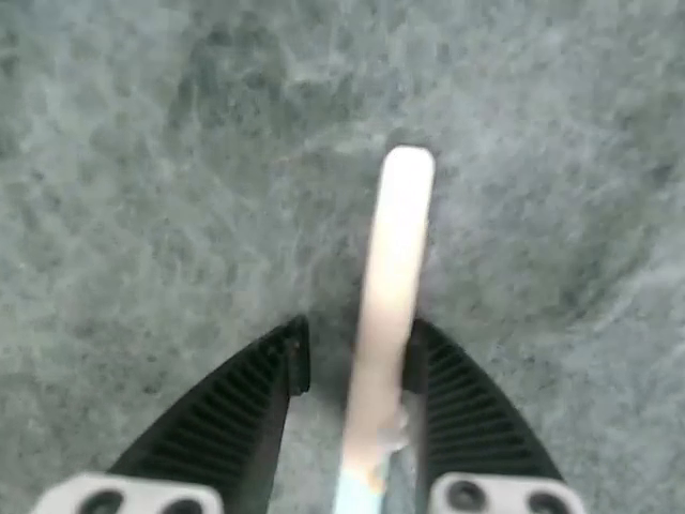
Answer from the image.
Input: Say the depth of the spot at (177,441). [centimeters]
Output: ~8.6 centimeters.
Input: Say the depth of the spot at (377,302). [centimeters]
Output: ~11.3 centimeters.
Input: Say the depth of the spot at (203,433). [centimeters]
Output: ~8.9 centimeters.
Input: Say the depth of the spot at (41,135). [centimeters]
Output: ~10.8 centimeters.
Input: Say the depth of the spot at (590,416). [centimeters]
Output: ~12.8 centimeters.
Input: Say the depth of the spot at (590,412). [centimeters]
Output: ~12.8 centimeters.
